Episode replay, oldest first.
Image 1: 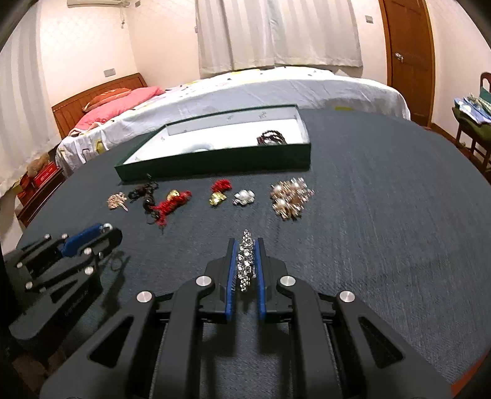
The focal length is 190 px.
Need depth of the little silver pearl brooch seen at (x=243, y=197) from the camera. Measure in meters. The depth at the little silver pearl brooch seen at (x=243, y=197) is 0.203 meters.
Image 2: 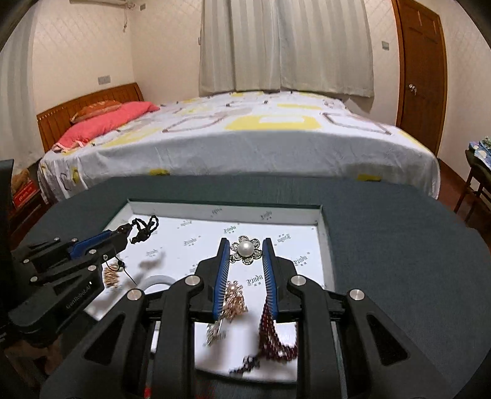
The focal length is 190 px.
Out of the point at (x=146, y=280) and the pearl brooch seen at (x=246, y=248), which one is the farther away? Between the pearl brooch seen at (x=246, y=248) and the point at (x=146, y=280), the one that lies farther from the camera is the point at (x=146, y=280).
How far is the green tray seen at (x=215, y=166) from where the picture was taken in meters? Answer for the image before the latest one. In camera coordinates, the green tray seen at (x=215, y=166) has a depth of 0.254 meters.
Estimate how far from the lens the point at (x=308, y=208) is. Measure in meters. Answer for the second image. Looking through the camera, the point at (x=308, y=208) is about 0.247 meters away.
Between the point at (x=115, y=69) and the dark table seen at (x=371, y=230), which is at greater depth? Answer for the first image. Checking the point at (x=115, y=69) against the dark table seen at (x=371, y=230), the farther from the camera turns out to be the point at (x=115, y=69).
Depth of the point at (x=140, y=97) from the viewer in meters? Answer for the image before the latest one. Relative to the camera, the point at (x=140, y=97) sits at a depth of 1.257 meters.
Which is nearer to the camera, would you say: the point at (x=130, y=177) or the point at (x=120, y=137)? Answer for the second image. Comparing the point at (x=130, y=177) with the point at (x=120, y=137), the nearer to the camera is the point at (x=130, y=177).
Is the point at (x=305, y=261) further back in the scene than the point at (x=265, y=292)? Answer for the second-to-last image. yep
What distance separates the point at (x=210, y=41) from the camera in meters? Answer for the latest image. The point at (x=210, y=41) appears at a camera distance of 1.305 meters.
